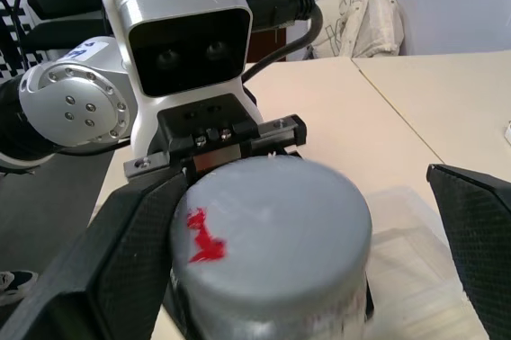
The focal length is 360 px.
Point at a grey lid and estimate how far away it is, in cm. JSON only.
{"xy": [292, 222], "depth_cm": 7.9}
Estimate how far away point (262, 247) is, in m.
0.074
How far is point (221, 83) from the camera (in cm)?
14.6
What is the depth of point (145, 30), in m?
0.105
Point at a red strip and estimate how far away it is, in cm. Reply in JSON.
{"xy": [210, 247], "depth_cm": 7.6}
